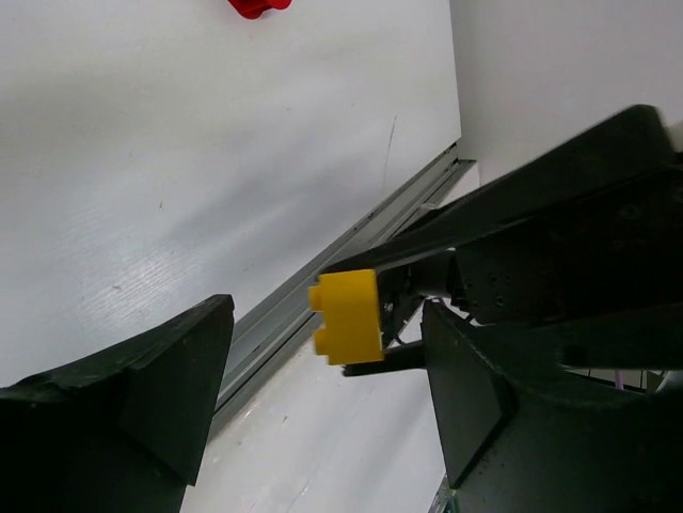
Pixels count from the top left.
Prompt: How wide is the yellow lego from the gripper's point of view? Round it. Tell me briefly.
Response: To fit around the yellow lego, the fingers should spread 2 cm.

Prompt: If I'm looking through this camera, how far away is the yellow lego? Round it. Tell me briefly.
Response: The yellow lego appears at a camera distance of 15 cm.

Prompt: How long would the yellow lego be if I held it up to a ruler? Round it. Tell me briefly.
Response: Along its longest axis, the yellow lego measures 3 cm.

